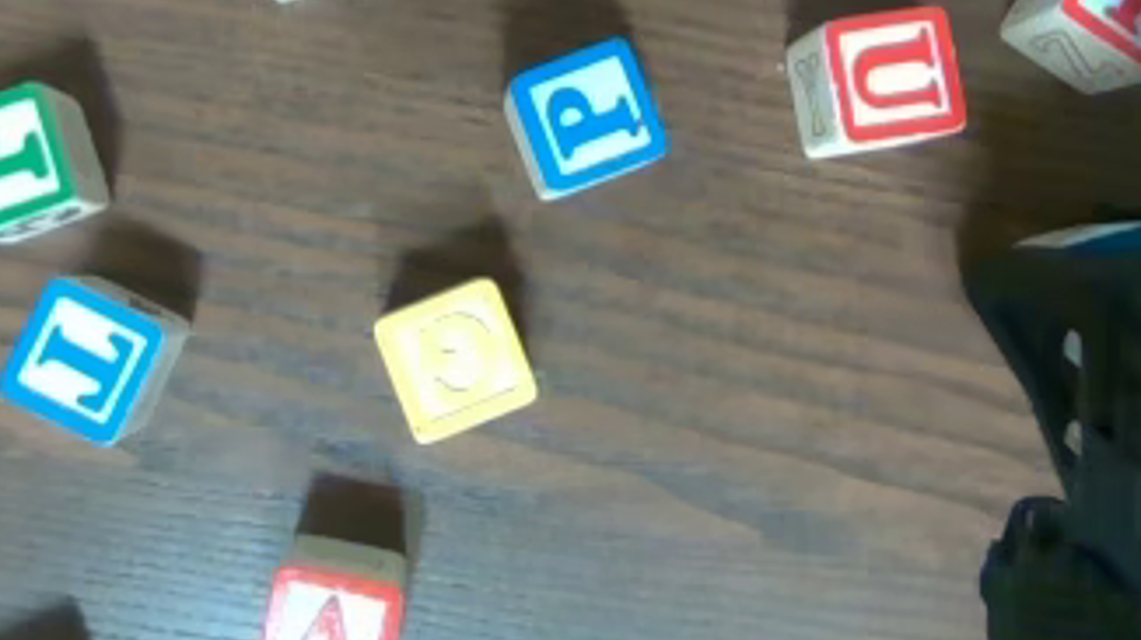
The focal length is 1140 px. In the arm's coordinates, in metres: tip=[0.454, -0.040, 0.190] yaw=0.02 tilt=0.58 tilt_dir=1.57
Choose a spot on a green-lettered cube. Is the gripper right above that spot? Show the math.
Green-lettered cube: at (12, 141)
Going straight down, the gripper lands at: (412, 396)
Error right in the image ≈ -0.094 m
Error up in the image ≈ 0.058 m
Image right, in the arm's axes = (cos(yaw), sin(yaw)) = (cos(0.02), sin(0.02)) = (1.000, 0.020)
Image up, in the arm's axes = (-sin(yaw), cos(yaw)) = (-0.020, 1.000)
Move = error right × image right + error up × image up = -0.094 × (1.000, 0.020) + 0.058 × (-0.020, 1.000) = (-0.095, 0.056) m
Target = tip + move = (0.454, -0.040) + (-0.095, 0.056) = (0.359, 0.016) m
Length of the move = √((-0.095)² + 0.056²) = 0.110 m
Lined up (within 0.02 m)? 0.110 ≥ 0.02, so no
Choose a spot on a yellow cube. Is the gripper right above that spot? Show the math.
Yellow cube: at (446, 337)
Going straight down, the gripper lands at: (412, 396)
Error right in the image ≈ 0.007 m
Error up in the image ≈ 0.014 m
Image right, in the arm's axes = (cos(yaw), sin(yaw)) = (cos(0.02), sin(0.02)) = (1.000, 0.020)
Image up, in the arm's axes = (-sin(yaw), cos(yaw)) = (-0.020, 1.000)
Move = error right × image right + error up × image up = 0.007 × (1.000, 0.020) + 0.014 × (-0.020, 1.000) = (0.007, 0.014) m
Target = tip + move = (0.454, -0.040) + (0.007, 0.014) = (0.461, -0.026) m
Length of the move = √(0.007² + 0.014²) = 0.016 m
Lined up (within 0.02 m)? 0.016 < 0.02, so yes
